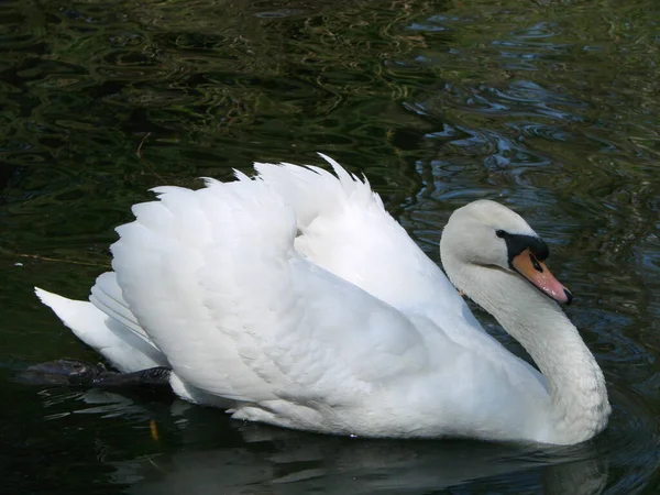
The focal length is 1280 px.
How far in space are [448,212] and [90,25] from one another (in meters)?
4.95

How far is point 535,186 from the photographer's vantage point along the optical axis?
27.6 ft

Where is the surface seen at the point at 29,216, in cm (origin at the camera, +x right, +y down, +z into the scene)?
(-181, -19, 770)

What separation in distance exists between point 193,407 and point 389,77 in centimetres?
505

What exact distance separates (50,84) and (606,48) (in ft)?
15.6

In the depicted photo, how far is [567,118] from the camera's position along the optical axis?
961cm

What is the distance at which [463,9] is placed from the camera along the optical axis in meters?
12.4

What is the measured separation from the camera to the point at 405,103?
994 cm

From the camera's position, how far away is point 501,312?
19.0 ft

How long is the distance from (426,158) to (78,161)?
93.4 inches

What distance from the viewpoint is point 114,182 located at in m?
8.30

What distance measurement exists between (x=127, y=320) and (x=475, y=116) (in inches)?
173

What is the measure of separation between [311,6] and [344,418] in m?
7.39

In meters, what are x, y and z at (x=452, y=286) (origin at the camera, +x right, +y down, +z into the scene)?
(0.61, 0.20, 6.41)

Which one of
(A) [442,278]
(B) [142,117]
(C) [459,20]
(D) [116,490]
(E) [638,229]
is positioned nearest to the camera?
(D) [116,490]

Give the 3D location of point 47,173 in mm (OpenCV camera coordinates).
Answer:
(-1850, -487, 8391)

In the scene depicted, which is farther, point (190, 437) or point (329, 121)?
point (329, 121)

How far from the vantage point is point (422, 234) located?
25.1 feet

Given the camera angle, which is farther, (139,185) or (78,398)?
(139,185)

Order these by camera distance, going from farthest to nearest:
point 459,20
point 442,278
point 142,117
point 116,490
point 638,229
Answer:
point 459,20 > point 142,117 > point 638,229 > point 442,278 > point 116,490

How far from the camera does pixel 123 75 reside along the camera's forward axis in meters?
10.3

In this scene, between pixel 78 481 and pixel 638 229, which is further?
pixel 638 229

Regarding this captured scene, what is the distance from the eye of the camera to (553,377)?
18.9 ft
